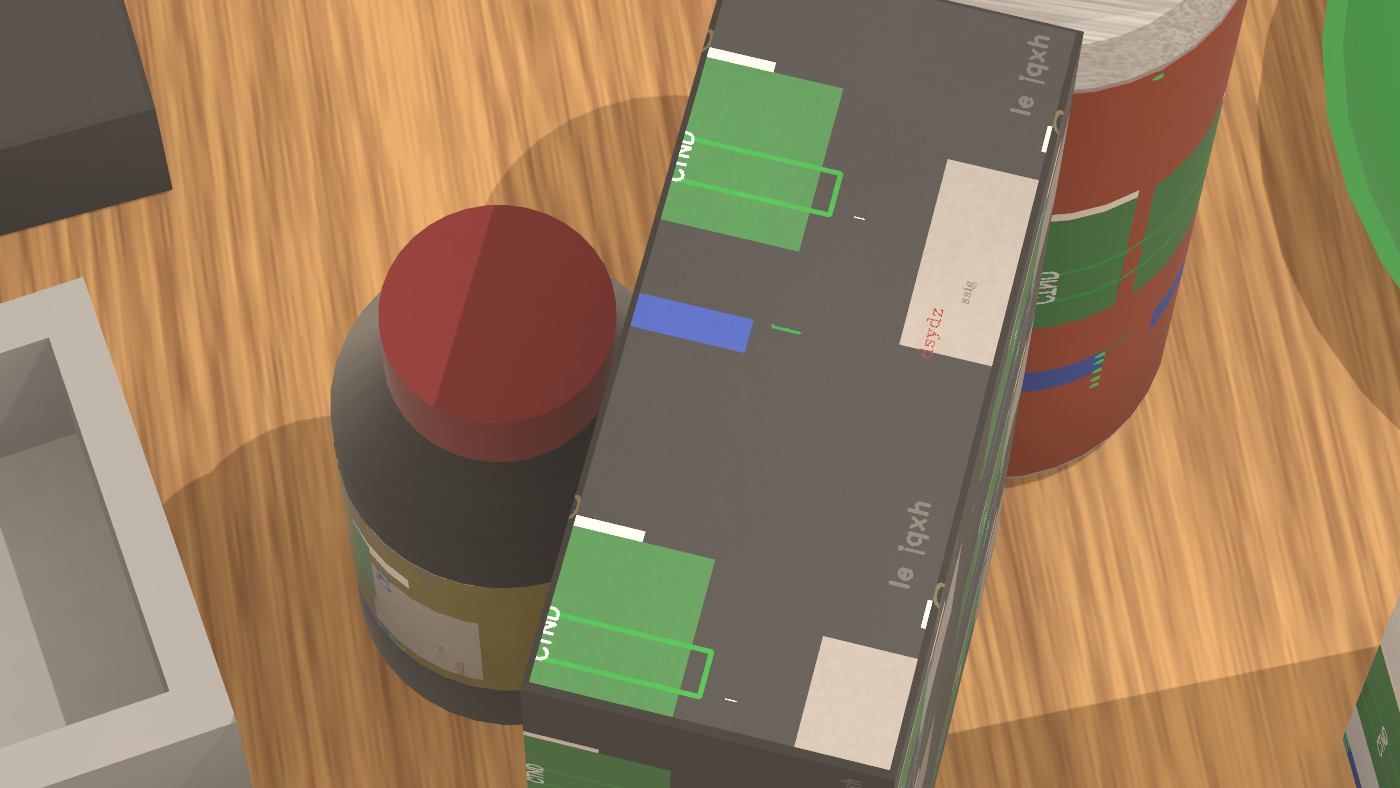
### distance camera the point at (496, 522)
Measure in cm.
It's roughly 63.3 centimetres from the lens.

### Does the gap between the lens and the point at (361, 266) exceed 40 centimetres?
Yes.

### How far do you reckon the point at (399, 668) is from the bottle at (471, 443) (cm)?
It comes to 8.2 centimetres.

### So how far away from us is the point at (399, 668) in this picture (cm)?
Estimated at 69.6 centimetres.

### how far the point at (126, 440) from the point at (1133, 195)
Measure in cm.
It's about 14.5 centimetres.

### What distance separates the bottle at (471, 443) from the camera (cm)?
Around 62.2 centimetres.

### How far into the scene is the point at (254, 470), counting from the camera (cm)?
71.2 centimetres, roughly.

### Tell me how far into the scene the point at (126, 440) sits, measured from the camera. Measure in cm.
Roughly 67.3 centimetres from the viewpoint.

